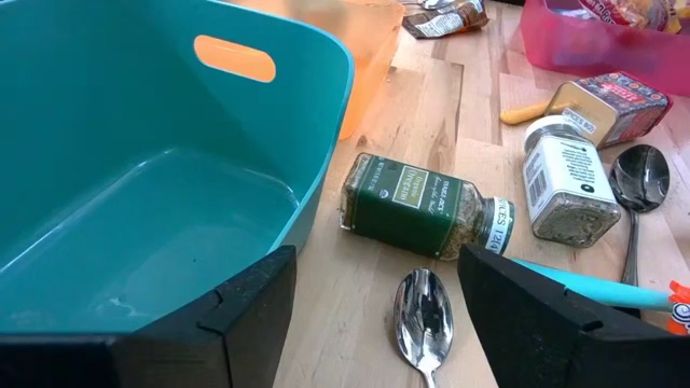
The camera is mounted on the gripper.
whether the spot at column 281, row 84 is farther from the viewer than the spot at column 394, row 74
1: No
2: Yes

1

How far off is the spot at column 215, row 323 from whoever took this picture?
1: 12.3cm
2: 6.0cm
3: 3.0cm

2

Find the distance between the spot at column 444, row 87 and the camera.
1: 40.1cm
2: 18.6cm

1

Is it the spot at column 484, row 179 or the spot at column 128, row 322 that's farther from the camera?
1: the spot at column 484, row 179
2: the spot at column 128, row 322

1

